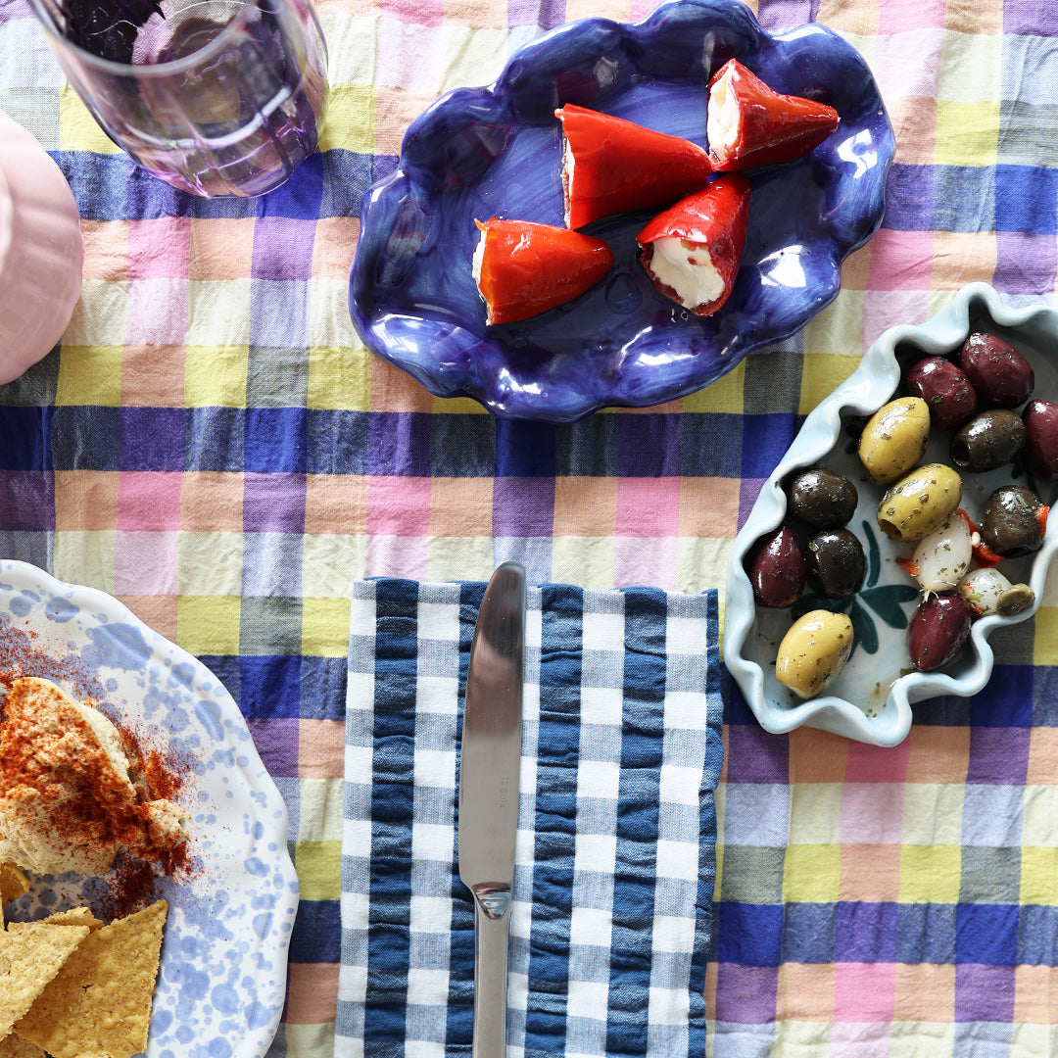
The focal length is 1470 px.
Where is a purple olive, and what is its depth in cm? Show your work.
Location: (778, 569)
Edge pixels: (774, 608), (782, 525)
Size in pixels = √((782 − 774)² + (608 − 525)²) = 83 px
True size ≈ 2.7 cm
Distance = focal length × true size / size in pixels = 1470 × 2.7 / 83 = 47.8 cm
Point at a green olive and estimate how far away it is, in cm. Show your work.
Location: (814, 651)
Edge pixels: (790, 688), (841, 613)
Size in pixels = √((841 − 790)² + (688 − 613)²) = 91 px
True size ≈ 2.9 cm
Distance = focal length × true size / size in pixels = 1470 × 2.9 / 91 = 46.8 cm
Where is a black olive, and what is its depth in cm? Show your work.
Location: (835, 563)
Edge pixels: (828, 529), (843, 598)
Size in pixels = √((843 − 828)² + (598 − 529)²) = 71 px
True size ≈ 2.3 cm
Distance = focal length × true size / size in pixels = 1470 × 2.3 / 71 = 47.6 cm
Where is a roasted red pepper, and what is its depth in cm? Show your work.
Location: (623, 166)
Edge pixels: (563, 161), (710, 172)
Size in pixels = √((710 − 563)² + (172 − 161)²) = 147 px
True size ≈ 4.7 cm
Distance = focal length × true size / size in pixels = 1470 × 4.7 / 147 = 47.0 cm
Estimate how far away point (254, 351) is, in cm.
50.6
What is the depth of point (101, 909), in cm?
49.1
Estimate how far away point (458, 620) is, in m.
0.50
